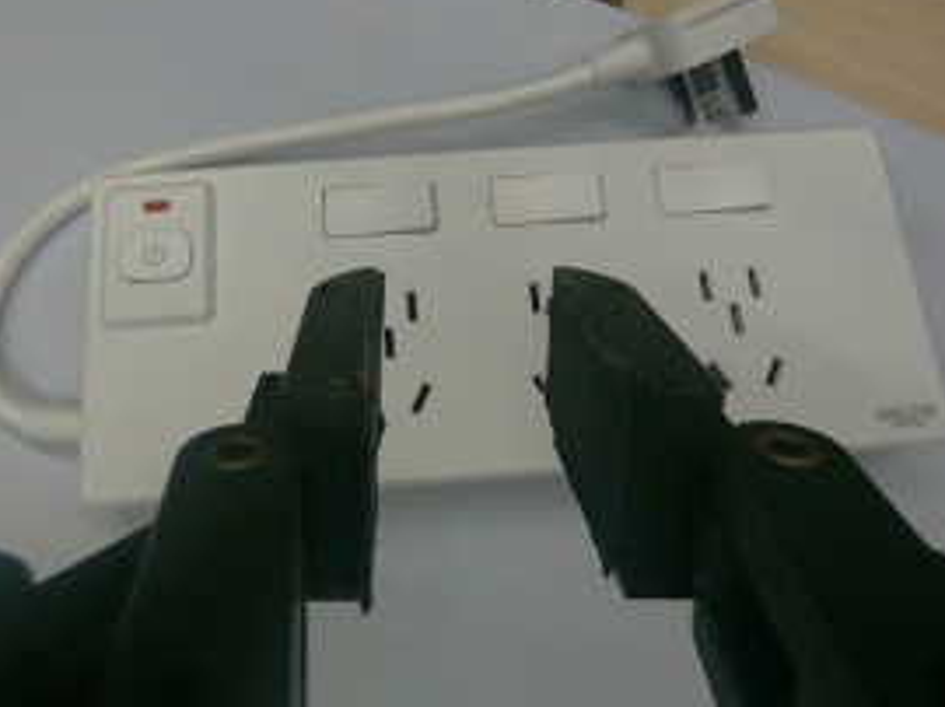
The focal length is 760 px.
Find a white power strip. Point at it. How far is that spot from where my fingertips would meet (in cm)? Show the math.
Where the fingertips would meet: pixel (457, 330), depth ≈ 11.2 cm
White power strip: pixel (740, 225), depth ≈ 19.8 cm
Forward = object depth − fingertip depth = 19.8 − 11.2 = 8.6 cm
Right of the fingertips ≈ 8.0 cm
Down from the fingertips ≈ -2.2 cm
Straight-line distance = √(forward² + right² + down²) = √(8.6² + 8.0² + (-2.2)²) = 11.9 cm
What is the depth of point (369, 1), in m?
0.25
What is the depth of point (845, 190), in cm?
20.1
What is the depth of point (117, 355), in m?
0.19
